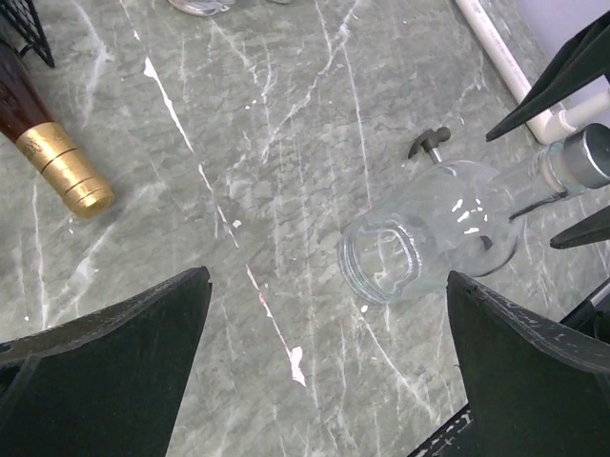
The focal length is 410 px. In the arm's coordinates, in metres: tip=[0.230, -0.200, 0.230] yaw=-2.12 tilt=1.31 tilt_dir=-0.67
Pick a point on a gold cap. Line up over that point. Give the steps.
Gold cap: pixel (46, 145)
Spot straight below the gripper: (221, 345)
Offset right in the picture: about -0.140 m
Offset up in the picture: about 0.111 m
Picture right, in the arm's axes = (cos(yaw), sin(yaw)) = (cos(-2.12), sin(-2.12)) = (-0.522, -0.853)
Picture up, in the arm's axes = (-sin(yaw), cos(yaw)) = (0.853, -0.522)
Move = offset right * picture right + offset up * picture up = -0.140 * (-0.522, -0.853) + 0.111 * (0.853, -0.522) = (0.168, 0.061) m
Target = tip + move = (0.230, -0.200) + (0.168, 0.061) = (0.398, -0.139) m
Length of the move = sqrt(0.168^2 + 0.061^2) = 0.179 m
Lined up to begin with (within 0.02 m)? 0.179 >= 0.02, so no
